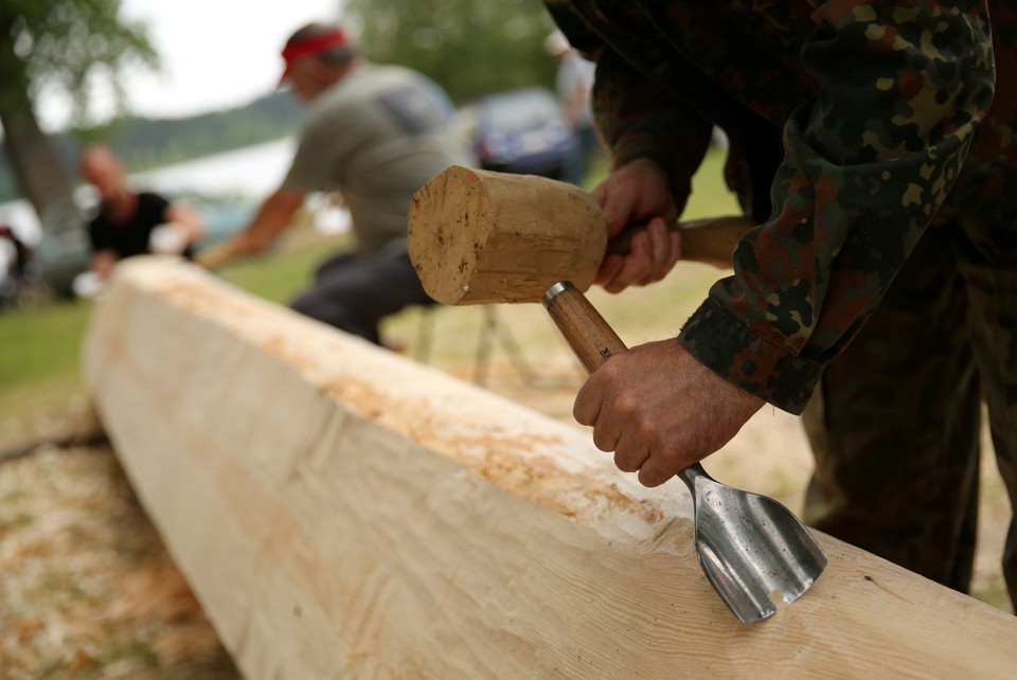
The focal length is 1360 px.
* **camera proximity the surface at (679,101) vs the blurred man at (368,173):** the surface at (679,101)
* **Distance (the blurred man at (368,173), the gray t-shirt at (376,147)):** 0.08 meters
* **depth of the gray t-shirt:** 4.02 meters
* **Euclidean the surface at (666,149)–the surface at (424,551):** 0.76 meters
* **the surface at (666,149) depth from viewpoint:** 2.22 meters
* **the surface at (1007,118) to the surface at (679,101) straight line:** 0.52 meters
* **the surface at (1007,118) depth value:** 1.98 meters
* **the surface at (424,551) z distance from camera:** 2.19 meters
